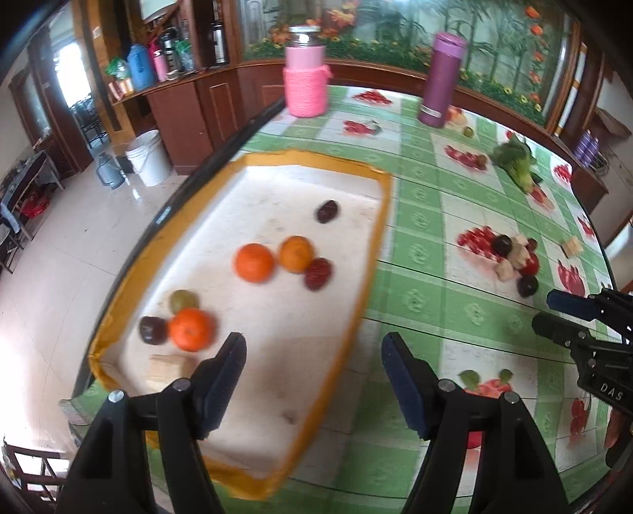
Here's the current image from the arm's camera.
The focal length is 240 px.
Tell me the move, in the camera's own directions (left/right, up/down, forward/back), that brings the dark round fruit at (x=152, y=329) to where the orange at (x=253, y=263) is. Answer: right 8.6 cm, up 5.5 cm and forward 2.5 cm
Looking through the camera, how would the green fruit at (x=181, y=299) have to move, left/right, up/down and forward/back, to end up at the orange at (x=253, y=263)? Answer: right 6.4 cm, up 3.0 cm and forward 0.8 cm
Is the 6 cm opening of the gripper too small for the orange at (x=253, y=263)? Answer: no
